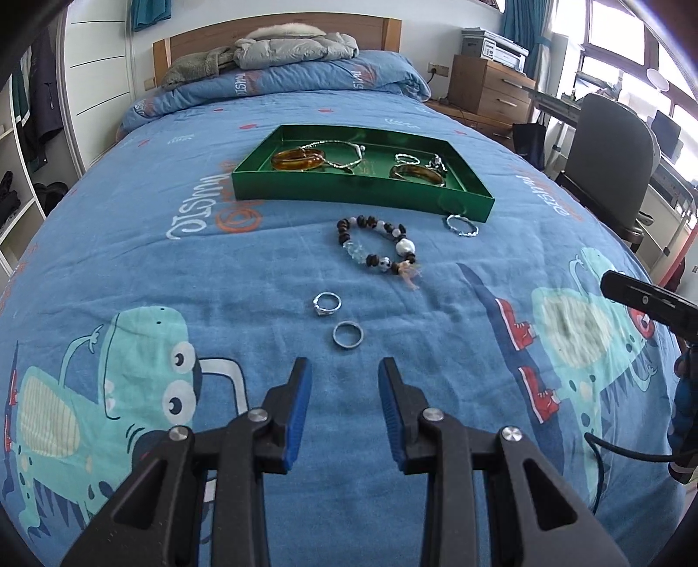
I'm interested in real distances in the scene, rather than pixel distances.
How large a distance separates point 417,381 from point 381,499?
0.080 metres

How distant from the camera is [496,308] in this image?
0.200 meters

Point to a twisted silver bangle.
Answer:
[461,226]

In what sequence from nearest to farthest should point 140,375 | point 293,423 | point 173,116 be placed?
point 293,423
point 140,375
point 173,116

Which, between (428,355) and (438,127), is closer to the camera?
(428,355)

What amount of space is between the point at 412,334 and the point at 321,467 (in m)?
0.108

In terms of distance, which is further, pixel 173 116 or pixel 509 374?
pixel 173 116

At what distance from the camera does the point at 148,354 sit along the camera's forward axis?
0.160 meters

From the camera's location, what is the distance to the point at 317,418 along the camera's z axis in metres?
0.149

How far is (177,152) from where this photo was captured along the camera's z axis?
1.382ft

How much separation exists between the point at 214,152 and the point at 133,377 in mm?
413

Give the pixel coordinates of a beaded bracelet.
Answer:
(375, 244)

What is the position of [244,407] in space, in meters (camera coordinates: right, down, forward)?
(-0.063, 0.071, 0.150)

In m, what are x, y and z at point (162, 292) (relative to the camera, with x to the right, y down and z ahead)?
(-0.158, -0.001, 0.194)

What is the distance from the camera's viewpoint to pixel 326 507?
0.114 metres

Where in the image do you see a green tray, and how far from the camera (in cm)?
(306, 189), 27.0 cm

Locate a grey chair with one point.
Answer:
(611, 148)

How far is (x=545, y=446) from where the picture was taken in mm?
129

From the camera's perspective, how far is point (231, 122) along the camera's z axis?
1.842ft

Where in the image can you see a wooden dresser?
(489, 90)

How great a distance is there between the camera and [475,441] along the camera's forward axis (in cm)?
6.8

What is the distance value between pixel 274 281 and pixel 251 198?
131 millimetres
